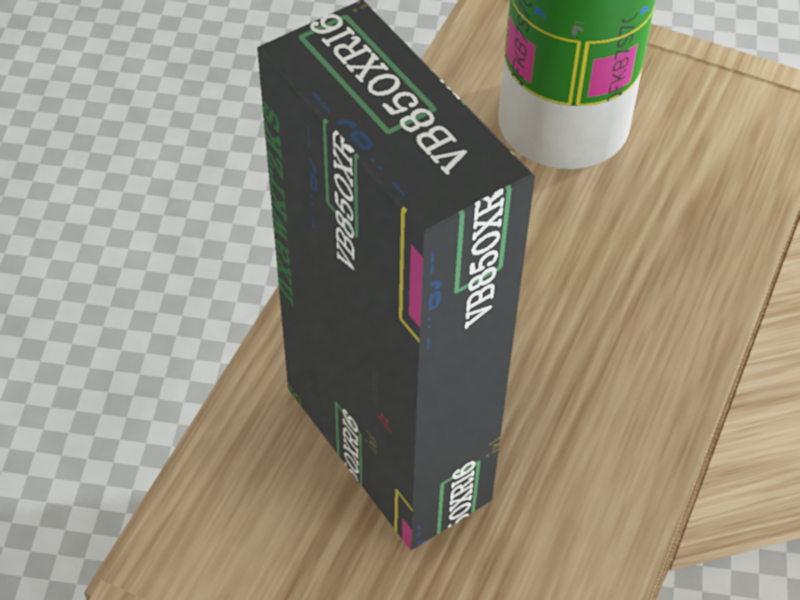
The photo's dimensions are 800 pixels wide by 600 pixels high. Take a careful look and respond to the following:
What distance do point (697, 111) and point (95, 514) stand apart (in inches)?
24.65

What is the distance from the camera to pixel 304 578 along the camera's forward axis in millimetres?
528

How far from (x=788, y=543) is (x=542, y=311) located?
58.2 cm

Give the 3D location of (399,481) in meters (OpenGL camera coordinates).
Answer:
(0.000, -0.063, -0.506)

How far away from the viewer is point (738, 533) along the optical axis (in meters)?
1.061

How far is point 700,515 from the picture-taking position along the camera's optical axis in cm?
101.6

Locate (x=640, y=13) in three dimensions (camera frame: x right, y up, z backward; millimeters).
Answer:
(97, 115, -584)

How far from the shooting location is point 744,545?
1.082 m

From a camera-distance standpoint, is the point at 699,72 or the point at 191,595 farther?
the point at 699,72

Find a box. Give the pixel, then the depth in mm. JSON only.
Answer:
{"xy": [393, 264], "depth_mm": 414}

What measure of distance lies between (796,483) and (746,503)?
0.122 ft

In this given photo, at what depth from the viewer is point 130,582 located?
0.526m

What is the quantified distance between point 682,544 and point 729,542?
1.74 inches

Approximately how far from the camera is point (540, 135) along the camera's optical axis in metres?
0.635

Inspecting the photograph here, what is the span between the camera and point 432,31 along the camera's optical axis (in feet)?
4.681

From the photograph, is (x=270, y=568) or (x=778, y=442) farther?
(x=778, y=442)

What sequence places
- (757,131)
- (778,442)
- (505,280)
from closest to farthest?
(505,280) → (757,131) → (778,442)

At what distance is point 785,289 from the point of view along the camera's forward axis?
803 millimetres
